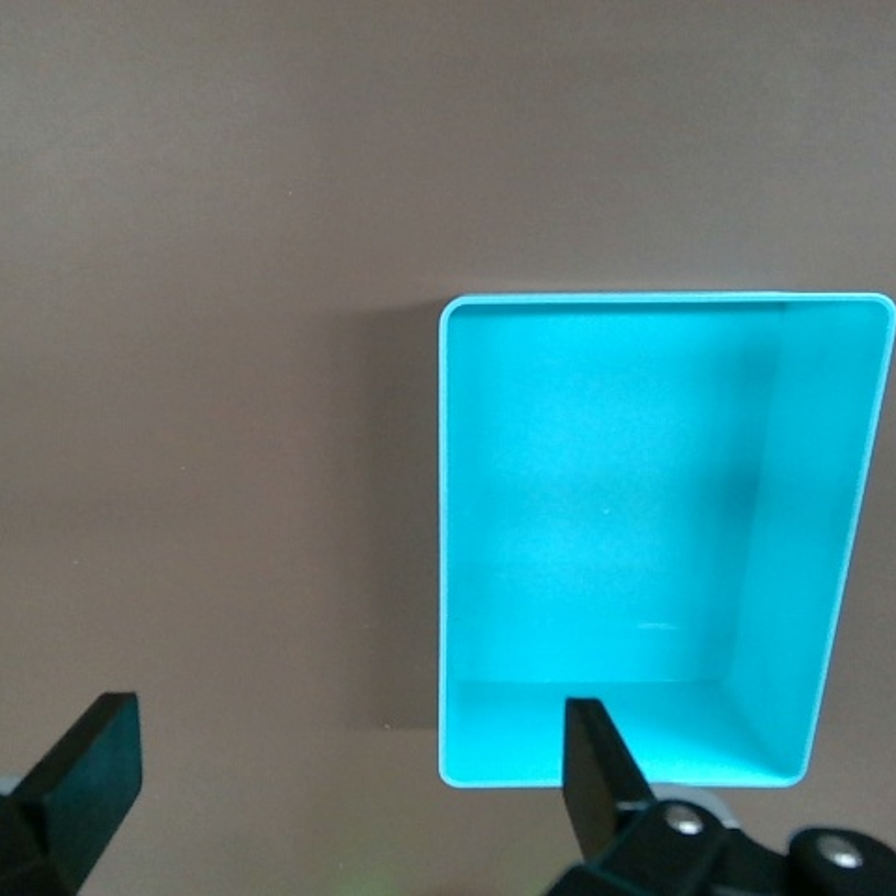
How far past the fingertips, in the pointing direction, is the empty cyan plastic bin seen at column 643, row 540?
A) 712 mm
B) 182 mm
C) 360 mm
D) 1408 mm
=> C)
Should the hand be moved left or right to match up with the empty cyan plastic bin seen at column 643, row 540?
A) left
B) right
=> B)
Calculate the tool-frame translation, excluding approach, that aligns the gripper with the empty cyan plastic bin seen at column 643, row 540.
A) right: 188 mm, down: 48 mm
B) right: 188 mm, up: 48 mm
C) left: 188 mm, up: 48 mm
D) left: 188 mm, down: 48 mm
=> A)
